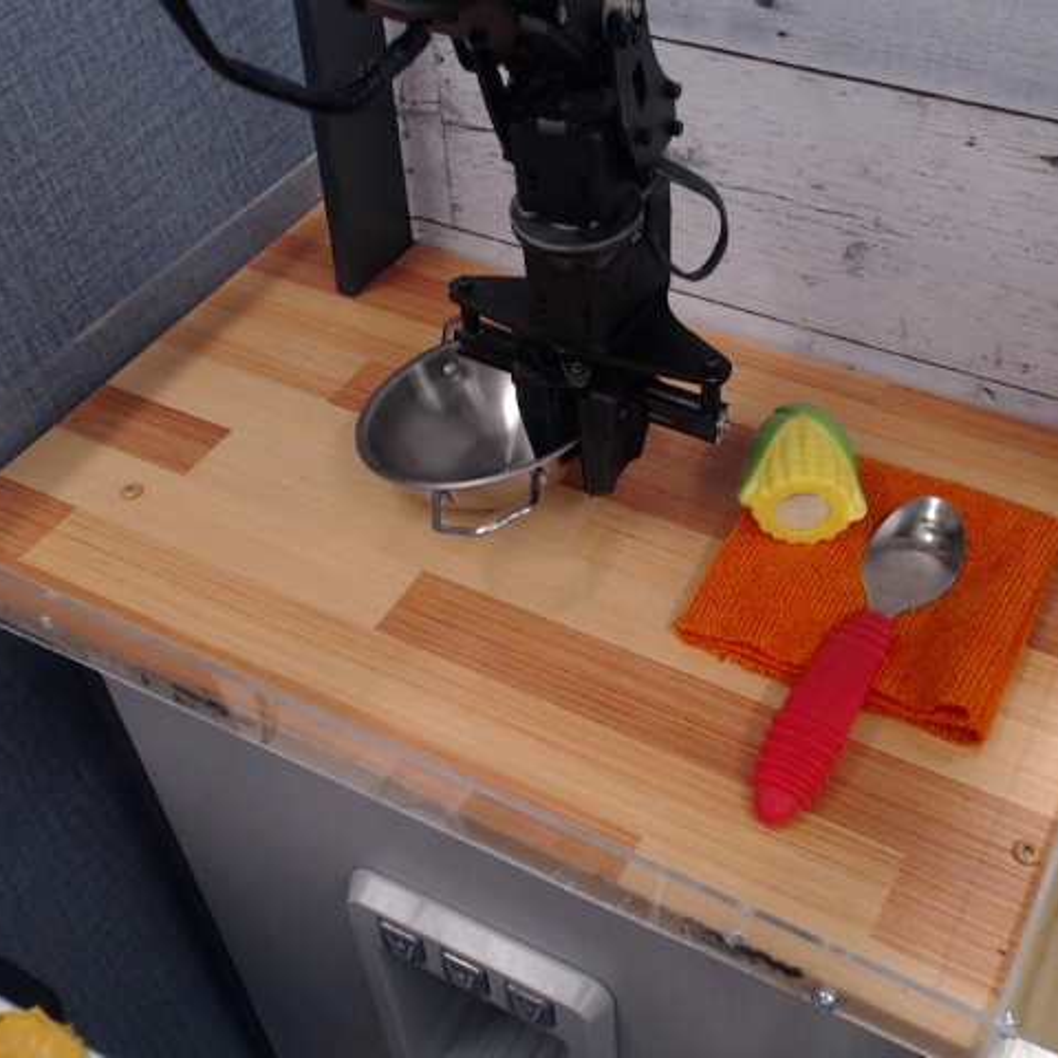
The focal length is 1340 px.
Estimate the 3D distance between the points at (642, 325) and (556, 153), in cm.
7.3
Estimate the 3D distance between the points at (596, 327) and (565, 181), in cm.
5.0
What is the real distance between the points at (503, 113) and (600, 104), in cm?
3.0
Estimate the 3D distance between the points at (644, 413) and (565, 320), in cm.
4.2
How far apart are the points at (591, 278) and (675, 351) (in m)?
0.038
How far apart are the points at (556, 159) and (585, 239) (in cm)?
2.4
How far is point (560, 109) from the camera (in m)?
0.375
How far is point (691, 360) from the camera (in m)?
0.420
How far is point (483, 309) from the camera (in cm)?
44.3
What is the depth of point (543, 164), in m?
0.382
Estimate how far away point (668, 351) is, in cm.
42.3
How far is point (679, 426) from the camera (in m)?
0.437
